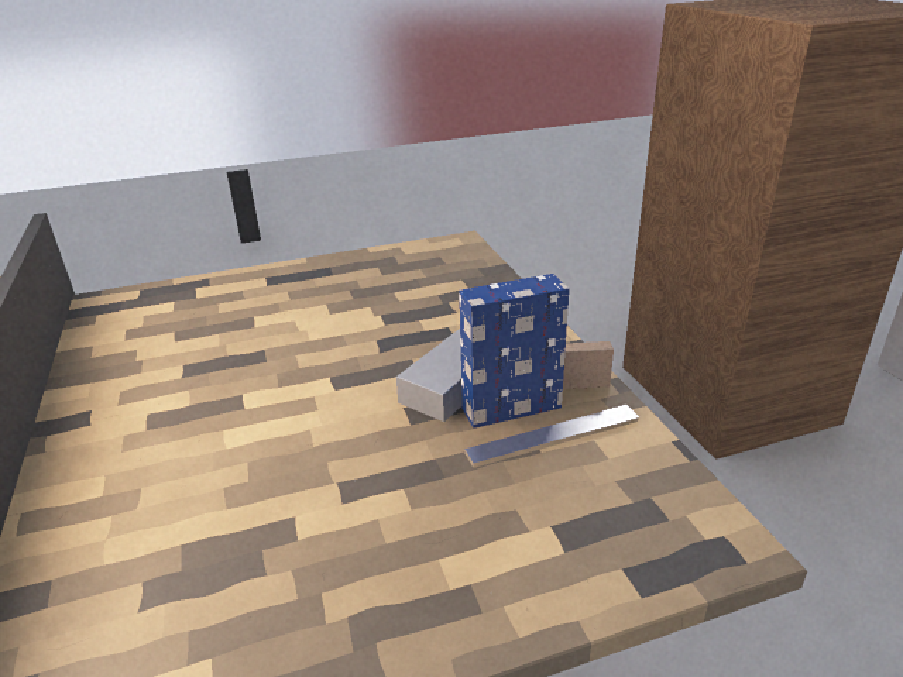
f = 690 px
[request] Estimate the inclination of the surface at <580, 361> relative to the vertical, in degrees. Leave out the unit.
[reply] 0
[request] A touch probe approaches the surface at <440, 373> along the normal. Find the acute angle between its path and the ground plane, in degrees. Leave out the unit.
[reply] 90
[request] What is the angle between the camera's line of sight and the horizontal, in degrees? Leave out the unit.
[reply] 31
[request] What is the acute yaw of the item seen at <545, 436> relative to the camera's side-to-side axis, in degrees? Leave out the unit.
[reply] 21
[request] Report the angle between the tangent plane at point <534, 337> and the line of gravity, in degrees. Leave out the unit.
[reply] 0
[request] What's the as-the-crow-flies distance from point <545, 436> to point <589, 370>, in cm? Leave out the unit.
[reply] 13.7
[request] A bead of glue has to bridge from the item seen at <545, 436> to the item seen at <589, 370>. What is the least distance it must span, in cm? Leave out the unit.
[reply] 5.4
